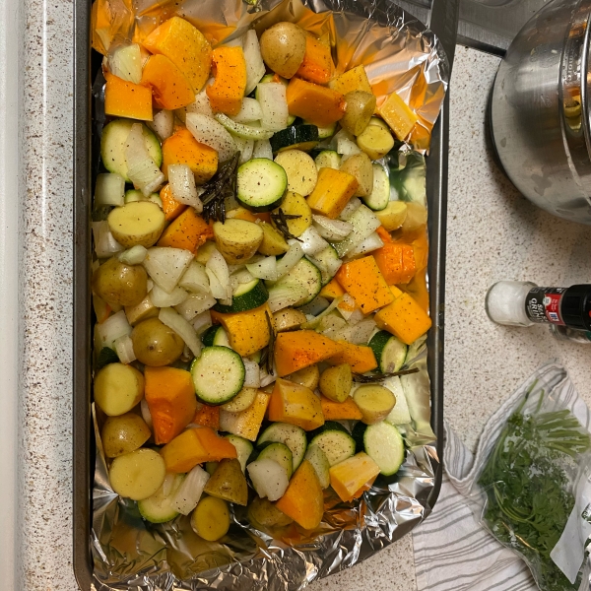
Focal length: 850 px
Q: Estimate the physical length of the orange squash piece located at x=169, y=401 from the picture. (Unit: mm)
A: 59 mm.
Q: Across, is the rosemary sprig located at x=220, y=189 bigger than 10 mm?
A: Yes.
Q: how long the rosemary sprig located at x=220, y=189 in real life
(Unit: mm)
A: 63 mm.
